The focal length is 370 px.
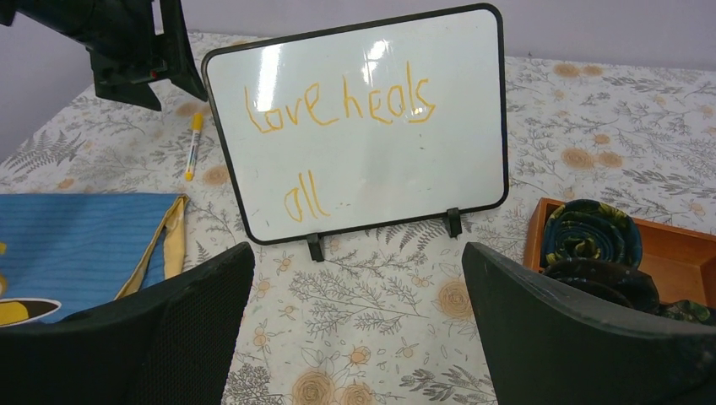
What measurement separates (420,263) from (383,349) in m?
0.10

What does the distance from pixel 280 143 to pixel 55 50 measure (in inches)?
24.16

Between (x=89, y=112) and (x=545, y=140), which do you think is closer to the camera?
(x=545, y=140)

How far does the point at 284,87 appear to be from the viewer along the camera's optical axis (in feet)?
1.20

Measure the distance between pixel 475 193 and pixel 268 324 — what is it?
26.6cm

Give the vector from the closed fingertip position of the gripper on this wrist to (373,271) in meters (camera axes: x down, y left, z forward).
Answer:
(0.054, -0.014, 0.262)

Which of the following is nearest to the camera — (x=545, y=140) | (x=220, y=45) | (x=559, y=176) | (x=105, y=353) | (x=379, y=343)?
(x=105, y=353)

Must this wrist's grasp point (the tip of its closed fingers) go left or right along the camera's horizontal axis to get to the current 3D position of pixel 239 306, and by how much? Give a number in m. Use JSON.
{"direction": "left", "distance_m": 0.043}

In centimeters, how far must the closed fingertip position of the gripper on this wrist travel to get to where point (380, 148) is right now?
25.2

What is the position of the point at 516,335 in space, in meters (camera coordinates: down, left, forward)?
(0.036, -0.043, 0.100)

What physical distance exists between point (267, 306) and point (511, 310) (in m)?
0.34

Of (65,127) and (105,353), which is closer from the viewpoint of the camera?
(105,353)

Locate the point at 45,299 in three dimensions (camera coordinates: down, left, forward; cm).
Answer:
(10.4, 35.5, 40.5)

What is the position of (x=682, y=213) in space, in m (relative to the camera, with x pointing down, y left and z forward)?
(0.007, -0.374, 0.421)

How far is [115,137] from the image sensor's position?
1.949 ft

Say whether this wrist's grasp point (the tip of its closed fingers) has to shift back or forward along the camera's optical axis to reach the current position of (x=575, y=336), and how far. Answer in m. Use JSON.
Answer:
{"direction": "back", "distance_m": 0.077}

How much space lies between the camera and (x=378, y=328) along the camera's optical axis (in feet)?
1.22

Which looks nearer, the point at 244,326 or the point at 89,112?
the point at 244,326

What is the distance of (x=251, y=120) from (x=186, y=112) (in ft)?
1.02

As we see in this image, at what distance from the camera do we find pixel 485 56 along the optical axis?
0.36m

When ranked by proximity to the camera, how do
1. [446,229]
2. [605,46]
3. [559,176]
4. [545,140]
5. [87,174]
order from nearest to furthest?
[446,229] → [559,176] → [545,140] → [87,174] → [605,46]

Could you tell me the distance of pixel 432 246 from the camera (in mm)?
423

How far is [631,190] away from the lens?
44.5 cm

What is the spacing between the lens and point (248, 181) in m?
0.40

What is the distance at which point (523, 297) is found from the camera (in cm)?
9.5

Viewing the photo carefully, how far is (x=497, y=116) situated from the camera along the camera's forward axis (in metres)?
0.38

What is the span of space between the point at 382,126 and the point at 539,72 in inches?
14.85
